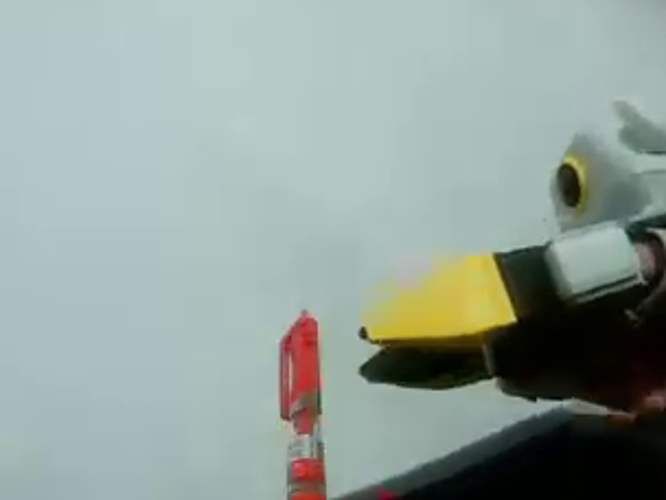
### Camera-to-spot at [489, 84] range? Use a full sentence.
In camera coordinates, the spot at [489, 84] has a depth of 78.1 centimetres.

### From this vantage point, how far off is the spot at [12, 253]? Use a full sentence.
From where the picture was taken, the spot at [12, 253] is about 47.0 centimetres away.

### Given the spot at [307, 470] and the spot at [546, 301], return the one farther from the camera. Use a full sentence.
Of the spot at [307, 470] and the spot at [546, 301], the one with the larger depth is the spot at [546, 301].

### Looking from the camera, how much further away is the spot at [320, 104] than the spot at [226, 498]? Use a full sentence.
Along the optical axis, the spot at [320, 104] is offset behind the spot at [226, 498] by 15.2 centimetres.

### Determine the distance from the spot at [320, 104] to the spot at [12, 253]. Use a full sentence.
The distance separating the spot at [320, 104] and the spot at [12, 253] is roughly 46.1 centimetres.

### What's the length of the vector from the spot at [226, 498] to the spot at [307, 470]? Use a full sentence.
Between the spot at [226, 498] and the spot at [307, 470], the distance is 46.1 centimetres.

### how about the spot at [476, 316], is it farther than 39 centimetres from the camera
No

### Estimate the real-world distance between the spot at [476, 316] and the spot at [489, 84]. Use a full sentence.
The straight-line distance between the spot at [476, 316] and the spot at [489, 84] is 74.7 centimetres.

